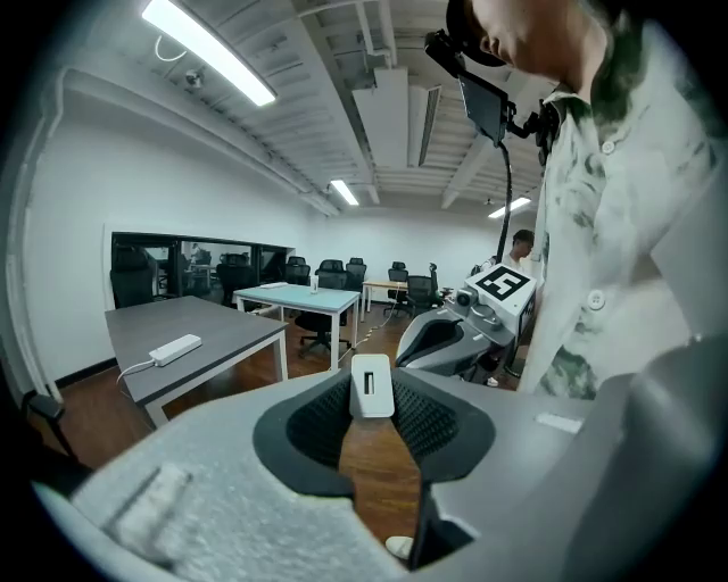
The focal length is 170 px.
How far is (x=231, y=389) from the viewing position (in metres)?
1.128

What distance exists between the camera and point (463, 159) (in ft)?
6.845

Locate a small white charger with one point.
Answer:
(372, 387)

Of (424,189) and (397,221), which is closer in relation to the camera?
(424,189)

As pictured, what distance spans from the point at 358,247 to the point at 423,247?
1590 mm

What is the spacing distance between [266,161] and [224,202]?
0.863m

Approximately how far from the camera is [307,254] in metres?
4.423

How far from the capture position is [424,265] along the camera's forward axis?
3.970m

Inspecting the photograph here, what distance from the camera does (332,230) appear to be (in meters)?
4.325

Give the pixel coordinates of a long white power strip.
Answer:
(176, 349)

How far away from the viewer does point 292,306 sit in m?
1.383

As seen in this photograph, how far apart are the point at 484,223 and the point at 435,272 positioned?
193.6 centimetres

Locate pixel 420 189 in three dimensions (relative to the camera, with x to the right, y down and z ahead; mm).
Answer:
(1238, -2275, 3506)

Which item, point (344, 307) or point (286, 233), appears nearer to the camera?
point (344, 307)

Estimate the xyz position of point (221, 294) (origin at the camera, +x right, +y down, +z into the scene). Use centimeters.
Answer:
(-230.7, 10.3, 225.9)

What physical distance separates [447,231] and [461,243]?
1.475 feet

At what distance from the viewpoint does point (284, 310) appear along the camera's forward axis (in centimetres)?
315.5

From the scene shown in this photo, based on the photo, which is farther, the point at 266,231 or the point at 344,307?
the point at 266,231

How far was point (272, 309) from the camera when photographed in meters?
3.113
